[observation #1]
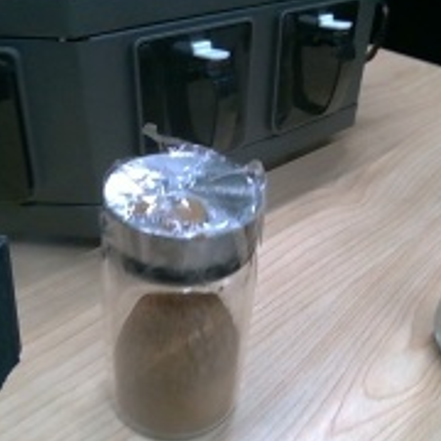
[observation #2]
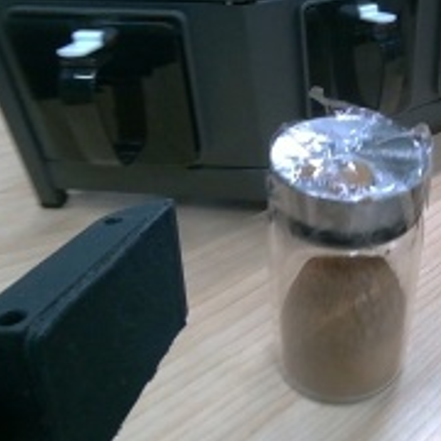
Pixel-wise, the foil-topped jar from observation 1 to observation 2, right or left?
Right.
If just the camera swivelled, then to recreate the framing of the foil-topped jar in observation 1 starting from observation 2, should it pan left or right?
Right.
